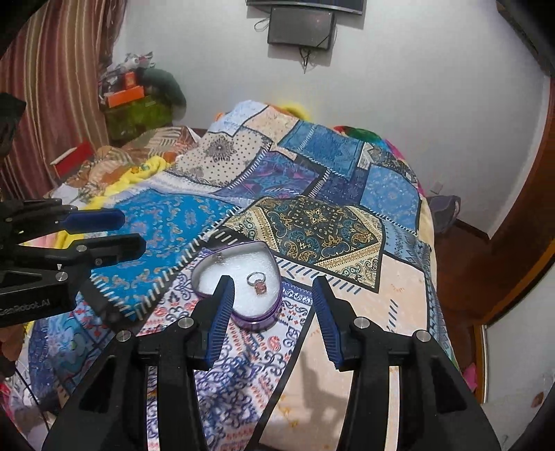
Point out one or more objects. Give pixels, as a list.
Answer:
- ring [256,279]

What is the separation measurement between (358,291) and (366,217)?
0.155 metres

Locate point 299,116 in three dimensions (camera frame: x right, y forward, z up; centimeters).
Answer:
(20.7, 134.4, 78.9)

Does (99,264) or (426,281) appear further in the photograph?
(426,281)

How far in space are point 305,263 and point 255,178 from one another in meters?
0.332

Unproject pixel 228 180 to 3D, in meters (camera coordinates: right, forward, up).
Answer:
(-0.110, 0.543, 0.126)

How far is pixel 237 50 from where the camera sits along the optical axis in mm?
1104

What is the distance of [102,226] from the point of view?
5.31 inches

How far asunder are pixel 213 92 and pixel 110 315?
65.98 inches

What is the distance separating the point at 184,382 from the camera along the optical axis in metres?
0.048

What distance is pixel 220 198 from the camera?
38.9cm

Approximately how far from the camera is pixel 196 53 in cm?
116.2

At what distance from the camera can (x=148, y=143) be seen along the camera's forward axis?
3.198 ft

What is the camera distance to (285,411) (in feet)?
0.449

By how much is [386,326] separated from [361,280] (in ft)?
0.242

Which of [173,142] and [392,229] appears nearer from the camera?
[392,229]

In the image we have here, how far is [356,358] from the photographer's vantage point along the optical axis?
0.200ft
